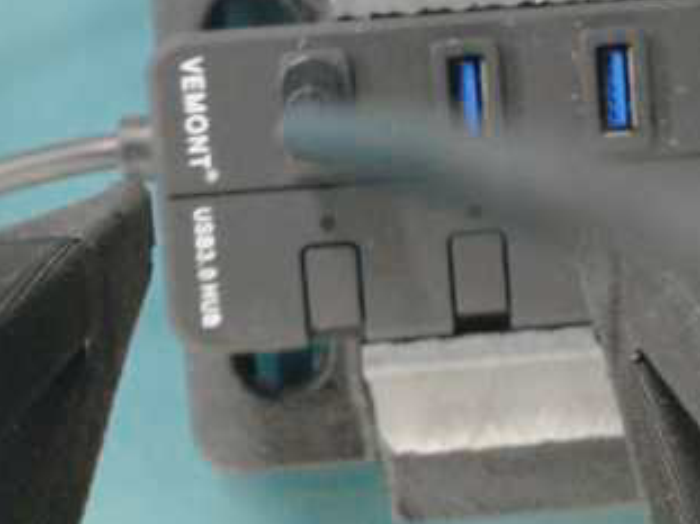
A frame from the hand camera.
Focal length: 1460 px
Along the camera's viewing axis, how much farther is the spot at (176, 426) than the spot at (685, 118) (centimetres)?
6.0 centimeters farther.

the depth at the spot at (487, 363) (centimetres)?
It's about 20.8 centimeters away.

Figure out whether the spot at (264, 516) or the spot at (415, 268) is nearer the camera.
That would be the spot at (415, 268).

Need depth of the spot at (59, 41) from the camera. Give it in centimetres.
Somewhere near 25.4 centimeters.

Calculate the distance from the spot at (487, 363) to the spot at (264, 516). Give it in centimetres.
~7.4 centimeters

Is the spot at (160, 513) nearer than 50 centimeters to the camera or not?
Yep

